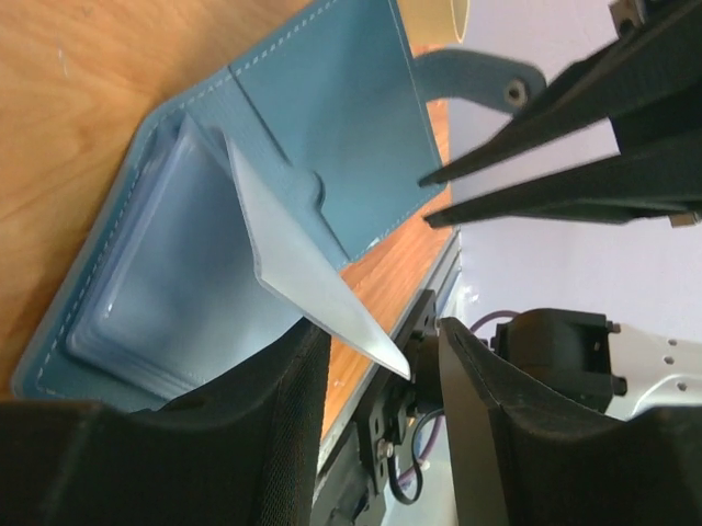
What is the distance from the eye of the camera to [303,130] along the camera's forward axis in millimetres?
158

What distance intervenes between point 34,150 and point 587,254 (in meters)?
0.62

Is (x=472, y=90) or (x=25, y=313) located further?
(x=472, y=90)

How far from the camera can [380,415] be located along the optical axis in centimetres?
30.7

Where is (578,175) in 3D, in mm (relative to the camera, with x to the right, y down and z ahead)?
(58, -22, 116)

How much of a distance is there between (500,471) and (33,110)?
0.373ft

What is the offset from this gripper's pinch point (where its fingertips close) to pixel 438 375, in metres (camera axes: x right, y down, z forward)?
(0.053, 0.063, 0.197)

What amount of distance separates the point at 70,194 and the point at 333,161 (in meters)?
0.08

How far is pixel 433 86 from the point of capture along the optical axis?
0.534ft

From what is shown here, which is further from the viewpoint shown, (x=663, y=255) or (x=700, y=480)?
(x=663, y=255)

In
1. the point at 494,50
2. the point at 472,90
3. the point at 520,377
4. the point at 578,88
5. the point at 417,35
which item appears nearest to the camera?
the point at 520,377

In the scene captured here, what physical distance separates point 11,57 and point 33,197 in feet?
0.09

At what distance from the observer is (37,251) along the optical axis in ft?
0.35

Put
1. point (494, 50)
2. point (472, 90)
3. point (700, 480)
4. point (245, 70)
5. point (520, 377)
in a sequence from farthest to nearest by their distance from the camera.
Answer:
point (494, 50), point (472, 90), point (245, 70), point (520, 377), point (700, 480)

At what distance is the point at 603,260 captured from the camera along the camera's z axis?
0.59 metres

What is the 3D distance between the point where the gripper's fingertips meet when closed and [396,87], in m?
0.08

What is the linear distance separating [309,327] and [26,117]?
0.08 meters

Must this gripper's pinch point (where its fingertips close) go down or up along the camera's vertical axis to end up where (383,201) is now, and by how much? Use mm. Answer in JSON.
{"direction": "up", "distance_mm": 45}

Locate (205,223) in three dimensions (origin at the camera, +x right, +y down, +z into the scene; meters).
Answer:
(-0.039, -0.011, 0.133)

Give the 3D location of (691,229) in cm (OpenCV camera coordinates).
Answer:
(41.3, -4.1, 53.7)

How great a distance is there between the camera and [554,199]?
120 mm

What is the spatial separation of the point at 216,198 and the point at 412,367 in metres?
0.25

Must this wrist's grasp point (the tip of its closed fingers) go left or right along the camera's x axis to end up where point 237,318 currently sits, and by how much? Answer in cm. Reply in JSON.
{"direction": "left", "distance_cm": 4.6}

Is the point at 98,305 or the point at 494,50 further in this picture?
the point at 494,50

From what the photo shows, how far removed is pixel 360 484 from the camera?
0.29 meters

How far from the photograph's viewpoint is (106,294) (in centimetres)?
10.7

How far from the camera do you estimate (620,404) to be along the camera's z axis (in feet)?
0.93
